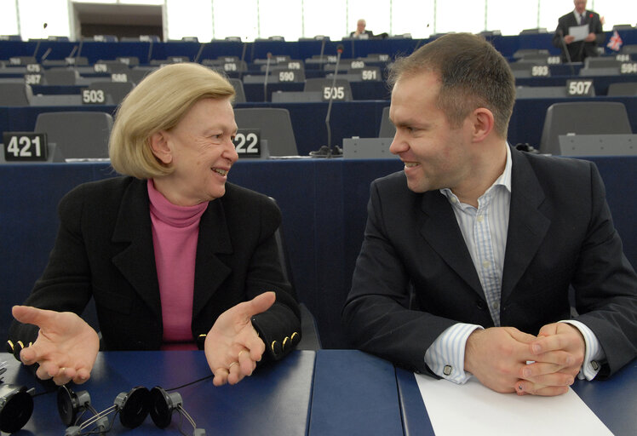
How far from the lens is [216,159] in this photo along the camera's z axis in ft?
4.26

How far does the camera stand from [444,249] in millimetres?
1253

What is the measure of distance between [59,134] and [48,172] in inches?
67.5

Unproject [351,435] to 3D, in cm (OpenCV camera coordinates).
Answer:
(5, 30, 76)

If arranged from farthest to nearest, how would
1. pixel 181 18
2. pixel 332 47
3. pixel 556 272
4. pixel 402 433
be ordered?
pixel 181 18 > pixel 332 47 > pixel 556 272 > pixel 402 433

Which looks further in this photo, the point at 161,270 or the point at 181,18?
the point at 181,18

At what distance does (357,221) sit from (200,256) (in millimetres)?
750

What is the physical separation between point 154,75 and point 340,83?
14.1 feet

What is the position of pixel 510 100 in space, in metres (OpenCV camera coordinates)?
(0.44, -0.27, 1.27)

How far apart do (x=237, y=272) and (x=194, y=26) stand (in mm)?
17351

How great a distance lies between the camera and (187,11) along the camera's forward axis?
55.9ft

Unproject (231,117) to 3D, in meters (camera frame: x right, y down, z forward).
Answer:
(-0.21, -0.24, 1.31)

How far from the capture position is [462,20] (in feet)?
55.2

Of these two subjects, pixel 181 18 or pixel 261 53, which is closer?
pixel 261 53

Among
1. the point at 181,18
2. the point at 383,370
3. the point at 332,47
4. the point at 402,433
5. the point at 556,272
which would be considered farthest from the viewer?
the point at 181,18

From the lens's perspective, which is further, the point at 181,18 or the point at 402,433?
the point at 181,18

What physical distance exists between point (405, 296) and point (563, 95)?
4617mm

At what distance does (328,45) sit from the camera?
41.7 ft

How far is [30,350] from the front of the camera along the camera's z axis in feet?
3.03

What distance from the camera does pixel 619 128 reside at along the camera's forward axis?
344 cm

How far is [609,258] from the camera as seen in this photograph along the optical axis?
1.24 metres

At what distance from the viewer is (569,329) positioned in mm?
991

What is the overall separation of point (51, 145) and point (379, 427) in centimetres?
175
